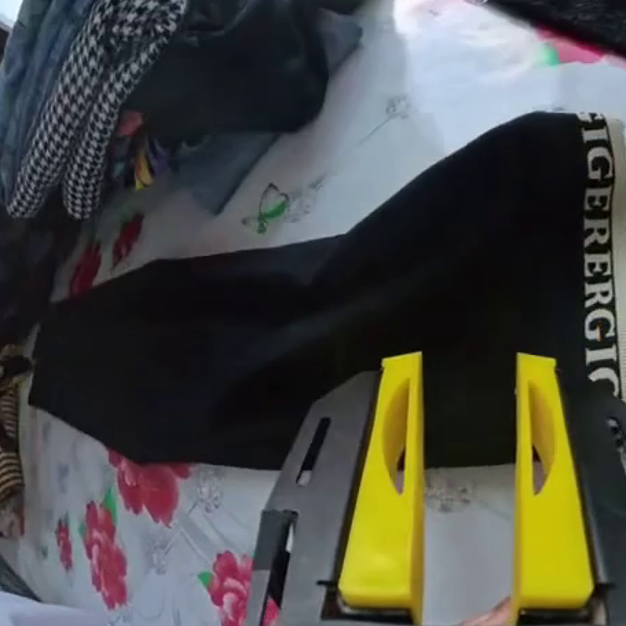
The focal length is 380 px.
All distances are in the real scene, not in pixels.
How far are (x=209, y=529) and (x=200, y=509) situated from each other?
2.0cm

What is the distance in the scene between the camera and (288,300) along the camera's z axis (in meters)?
0.288

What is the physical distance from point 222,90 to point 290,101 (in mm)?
66

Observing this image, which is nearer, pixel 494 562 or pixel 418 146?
pixel 494 562

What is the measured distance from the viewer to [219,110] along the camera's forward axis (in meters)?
0.361

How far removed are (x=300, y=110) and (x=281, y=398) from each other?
0.890 feet

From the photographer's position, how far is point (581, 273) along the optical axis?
0.173 meters

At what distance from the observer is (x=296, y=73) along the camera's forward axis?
0.333m

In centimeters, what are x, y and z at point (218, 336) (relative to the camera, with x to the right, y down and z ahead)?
(-8.0, 1.8, 32.8)

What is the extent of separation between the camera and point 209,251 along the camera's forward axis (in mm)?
409

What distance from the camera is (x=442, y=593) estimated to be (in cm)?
17.4

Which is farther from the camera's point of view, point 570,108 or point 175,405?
point 175,405

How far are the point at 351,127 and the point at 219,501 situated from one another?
0.342 metres

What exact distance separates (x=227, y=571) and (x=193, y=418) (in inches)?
5.07

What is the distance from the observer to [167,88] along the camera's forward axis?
33.3 cm

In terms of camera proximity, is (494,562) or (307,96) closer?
(494,562)

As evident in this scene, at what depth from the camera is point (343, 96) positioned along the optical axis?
0.369m

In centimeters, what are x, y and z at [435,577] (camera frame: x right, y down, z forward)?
(6.1, 15.1, 18.0)

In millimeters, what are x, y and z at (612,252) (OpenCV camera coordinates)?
(156, -39, 163)

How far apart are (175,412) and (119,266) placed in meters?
0.316

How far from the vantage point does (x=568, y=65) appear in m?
0.232
